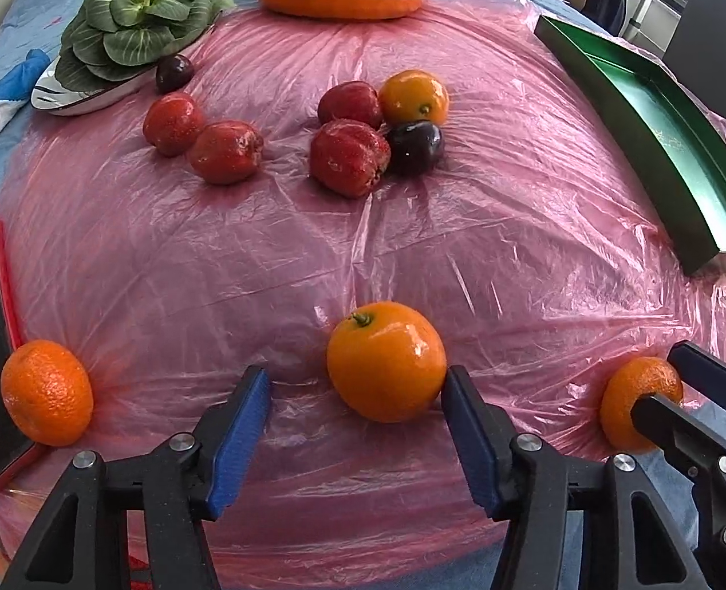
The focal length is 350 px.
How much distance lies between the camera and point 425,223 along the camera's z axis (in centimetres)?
14.3

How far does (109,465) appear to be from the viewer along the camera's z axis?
6.3 cm

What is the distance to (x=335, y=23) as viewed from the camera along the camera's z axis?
0.228 metres

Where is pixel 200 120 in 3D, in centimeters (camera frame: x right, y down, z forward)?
(-8.4, -9.0, 15.2)

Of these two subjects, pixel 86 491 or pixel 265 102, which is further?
pixel 265 102

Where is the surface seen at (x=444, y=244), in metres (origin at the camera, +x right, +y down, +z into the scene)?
(0.033, -0.020, 0.140)

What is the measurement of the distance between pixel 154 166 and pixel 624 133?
0.318 m

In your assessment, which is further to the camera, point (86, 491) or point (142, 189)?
point (142, 189)

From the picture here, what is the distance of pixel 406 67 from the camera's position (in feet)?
0.629

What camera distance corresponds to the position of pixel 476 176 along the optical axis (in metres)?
0.156

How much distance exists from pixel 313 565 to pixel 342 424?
53 mm

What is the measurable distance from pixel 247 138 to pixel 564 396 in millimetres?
171

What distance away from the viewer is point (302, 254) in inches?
5.25

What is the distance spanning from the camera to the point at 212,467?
68mm

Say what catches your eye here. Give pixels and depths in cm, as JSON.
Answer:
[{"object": "green stem", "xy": [362, 319], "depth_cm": 10.7}]

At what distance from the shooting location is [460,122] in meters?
0.171

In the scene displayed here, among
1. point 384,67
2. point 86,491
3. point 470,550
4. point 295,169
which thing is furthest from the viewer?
point 384,67

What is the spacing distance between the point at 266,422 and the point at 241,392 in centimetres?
1.7
